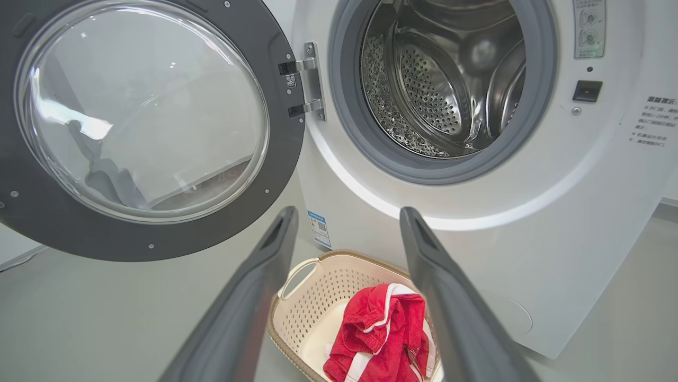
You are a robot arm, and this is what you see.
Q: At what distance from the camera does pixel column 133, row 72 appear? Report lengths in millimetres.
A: about 300 mm
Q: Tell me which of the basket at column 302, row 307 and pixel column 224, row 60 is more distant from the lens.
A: the basket at column 302, row 307
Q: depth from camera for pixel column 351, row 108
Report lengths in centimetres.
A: about 47.4 cm
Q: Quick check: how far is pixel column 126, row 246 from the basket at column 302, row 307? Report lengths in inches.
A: about 12.3 in
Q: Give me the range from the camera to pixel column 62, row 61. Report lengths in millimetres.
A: about 262 mm
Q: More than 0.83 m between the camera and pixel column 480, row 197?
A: no
